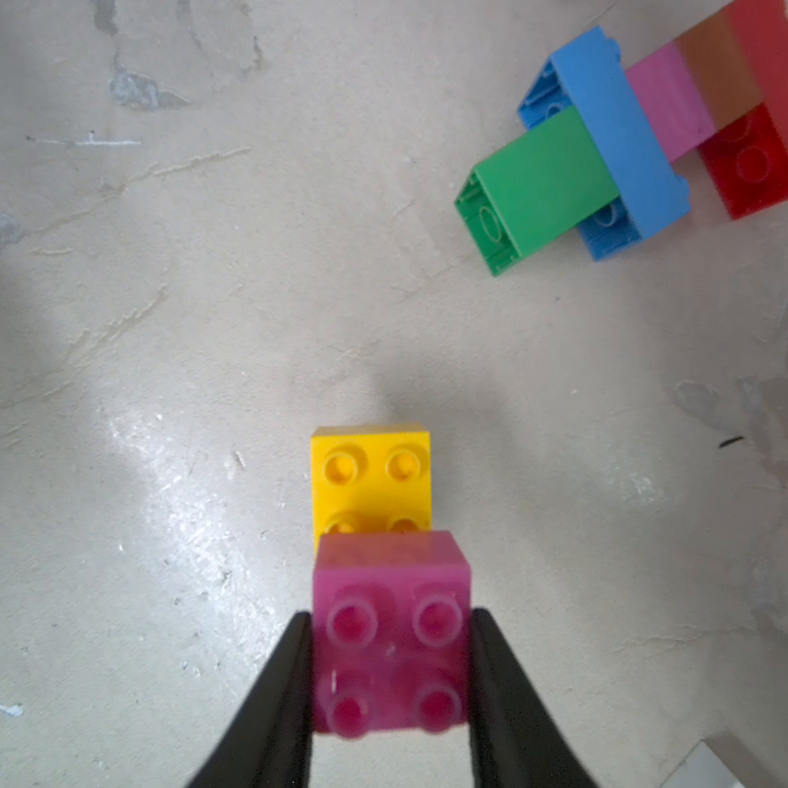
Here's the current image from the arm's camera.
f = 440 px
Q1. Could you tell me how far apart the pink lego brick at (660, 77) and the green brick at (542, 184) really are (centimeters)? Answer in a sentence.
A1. They're about 5.2 cm apart.

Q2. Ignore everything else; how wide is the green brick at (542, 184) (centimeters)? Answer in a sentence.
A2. My estimate is 3.2 cm.

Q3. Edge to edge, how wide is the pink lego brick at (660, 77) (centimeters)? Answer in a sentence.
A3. That'd be about 1.9 cm.

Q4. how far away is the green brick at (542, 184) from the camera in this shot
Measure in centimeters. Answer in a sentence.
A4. The depth is 14.4 cm.

